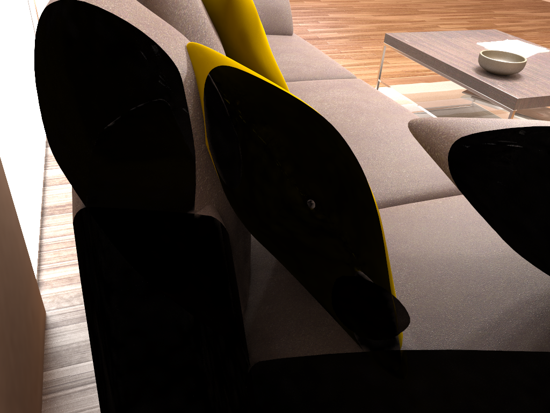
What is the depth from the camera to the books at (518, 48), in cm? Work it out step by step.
Opposite edges: (477, 43), (549, 51)
Real span across the view ≈ 42.8 cm
Span in pixels = sqrt((549 - 477)^2 + (51 - 43)^2) = 72 px
Focal length ≈ 480 px
Depth = focal length * real span / span in pixels = 480 * 42.8 / 72 = 285.3 cm
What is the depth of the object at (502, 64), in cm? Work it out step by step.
Opposite edges: (478, 58), (524, 66)
Real span across the view ≈ 23.4 cm
Span in pixels = sqrt((524 - 478)^2 + (66 - 58)^2) = 47 px
Depth = focal length * real span / span in pixels = 480 * 23.4 / 47 = 239.0 cm
